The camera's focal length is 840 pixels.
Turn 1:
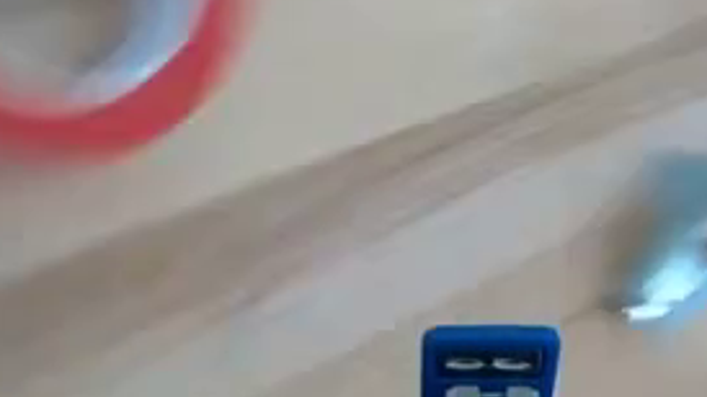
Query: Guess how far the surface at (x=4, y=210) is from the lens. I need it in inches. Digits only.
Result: 6.0
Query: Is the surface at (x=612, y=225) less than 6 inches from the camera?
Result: No.
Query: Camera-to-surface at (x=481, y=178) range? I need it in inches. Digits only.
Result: 8.7
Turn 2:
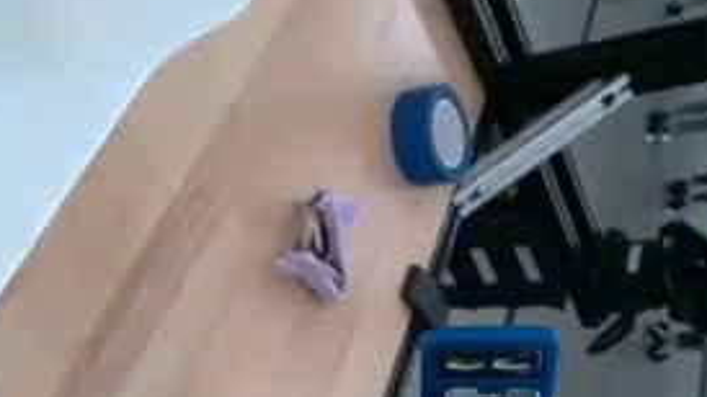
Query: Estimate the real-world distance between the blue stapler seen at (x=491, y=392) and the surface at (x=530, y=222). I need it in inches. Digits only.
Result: 25.0
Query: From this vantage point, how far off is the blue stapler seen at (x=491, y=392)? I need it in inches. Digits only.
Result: 3.9
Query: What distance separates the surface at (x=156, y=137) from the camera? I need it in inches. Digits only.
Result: 13.6
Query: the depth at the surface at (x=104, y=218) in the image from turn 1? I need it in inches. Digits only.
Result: 6.4
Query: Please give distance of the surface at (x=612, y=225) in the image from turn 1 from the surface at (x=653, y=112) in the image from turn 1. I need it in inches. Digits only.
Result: 1.5
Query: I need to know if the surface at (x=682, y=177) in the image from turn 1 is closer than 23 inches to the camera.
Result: Yes.
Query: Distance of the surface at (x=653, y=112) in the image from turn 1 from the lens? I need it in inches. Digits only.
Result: 10.2
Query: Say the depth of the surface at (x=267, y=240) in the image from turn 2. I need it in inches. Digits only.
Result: 15.6
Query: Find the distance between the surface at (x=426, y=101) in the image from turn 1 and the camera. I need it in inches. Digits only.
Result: 8.1
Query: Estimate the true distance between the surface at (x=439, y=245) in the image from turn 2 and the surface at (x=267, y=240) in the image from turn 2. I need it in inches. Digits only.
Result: 7.2
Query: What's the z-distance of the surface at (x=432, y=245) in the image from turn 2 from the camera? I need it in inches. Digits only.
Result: 21.4
